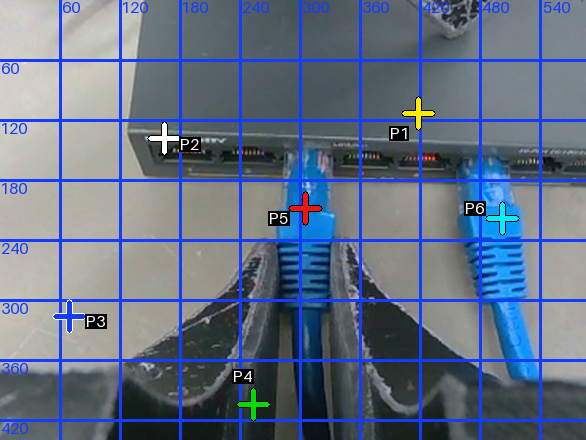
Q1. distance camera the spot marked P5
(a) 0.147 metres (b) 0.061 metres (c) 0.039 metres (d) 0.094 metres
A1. a

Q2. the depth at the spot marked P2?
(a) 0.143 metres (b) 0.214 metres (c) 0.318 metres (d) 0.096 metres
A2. a

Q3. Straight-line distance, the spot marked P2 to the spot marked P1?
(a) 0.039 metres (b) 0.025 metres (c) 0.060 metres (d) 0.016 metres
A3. c

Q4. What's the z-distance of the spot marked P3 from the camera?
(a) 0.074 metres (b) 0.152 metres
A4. b

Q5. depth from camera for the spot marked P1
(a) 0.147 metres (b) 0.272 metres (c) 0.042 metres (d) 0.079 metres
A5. a

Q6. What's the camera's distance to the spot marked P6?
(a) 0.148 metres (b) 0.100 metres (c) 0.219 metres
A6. a

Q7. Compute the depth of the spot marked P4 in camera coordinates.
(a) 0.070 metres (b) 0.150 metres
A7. a

